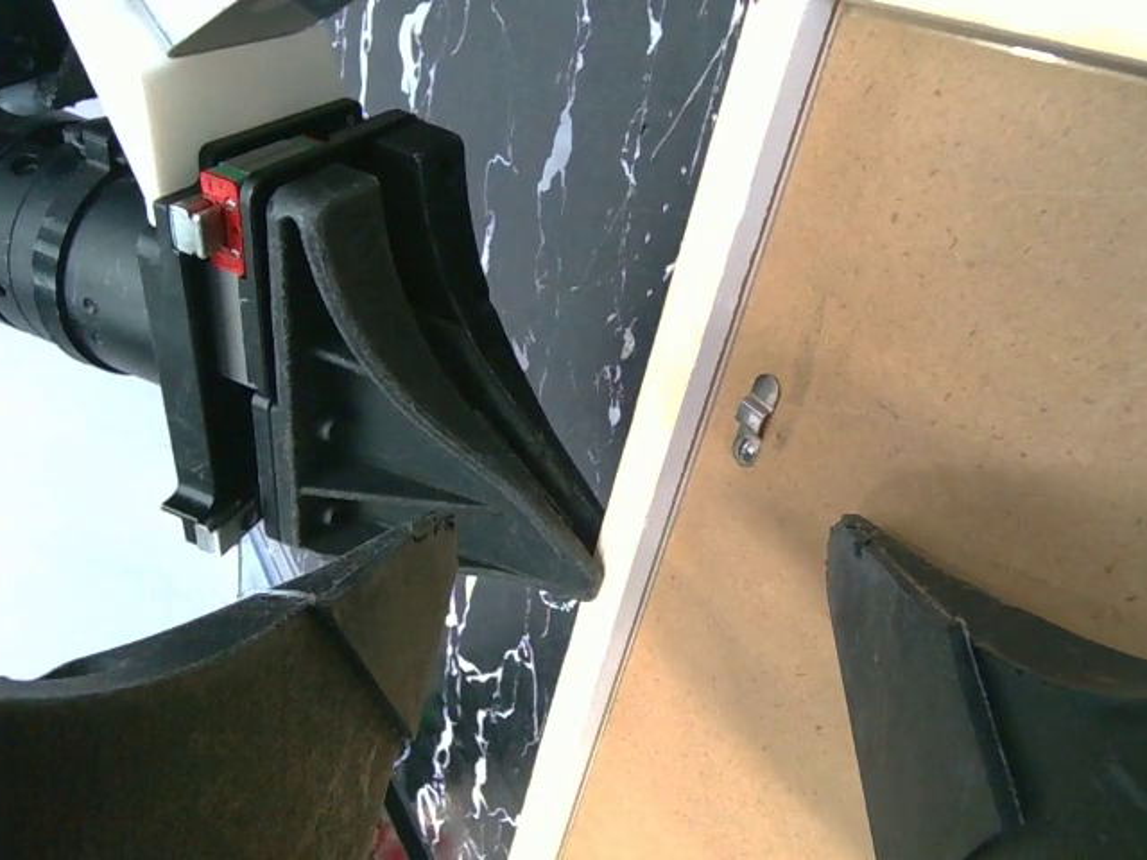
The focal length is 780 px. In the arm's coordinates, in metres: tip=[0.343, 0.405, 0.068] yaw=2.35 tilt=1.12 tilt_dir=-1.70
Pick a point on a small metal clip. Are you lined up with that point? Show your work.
Small metal clip: pixel (760, 402)
Going straight down, the gripper lands at: (774, 507)
Offset right in the picture ≈ -0.003 m
Offset up in the picture ≈ 0.024 m
Picture right, in the arm's axes = (cos(yaw), sin(yaw)) = (cos(2.35), sin(2.35)) = (-0.703, 0.711)
Picture up, in the arm's axes = (-sin(yaw), cos(yaw)) = (-0.711, -0.703)
Move = offset right × picture right + offset up × picture up = -0.003 × (-0.703, 0.711) + 0.024 × (-0.711, -0.703) = (-0.015, -0.019) m
Goal = tip + move = (0.343, 0.405) + (-0.015, -0.019) = (0.328, 0.386) m
Distance to move = √((-0.015)² + (-0.019)²) = 0.024 m
Lined up (within 0.02 m)? 0.024 ≥ 0.02, so no
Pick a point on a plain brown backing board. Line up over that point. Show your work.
Plain brown backing board: pixel (1094, 398)
Going straight down, the gripper lands at: (774, 507)
Offset right in the picture ≈ 0.066 m
Offset up in the picture ≈ 0.026 m
Picture right, in the arm's axes = (cos(yaw), sin(yaw)) = (cos(2.35), sin(2.35)) = (-0.703, 0.711)
Picture up, in the arm's axes = (-sin(yaw), cos(yaw)) = (-0.711, -0.703)
Move = offset right × picture right + offset up × picture up = 0.066 × (-0.703, 0.711) + 0.026 × (-0.711, -0.703) = (-0.065, 0.029) m
Goal = tip + move = (0.343, 0.405) + (-0.065, 0.029) = (0.278, 0.434) m
Distance to move = √((-0.065)² + 0.029²) = 0.071 m
Lined up already (within 0.02 m)? 0.071 ≥ 0.02, so no
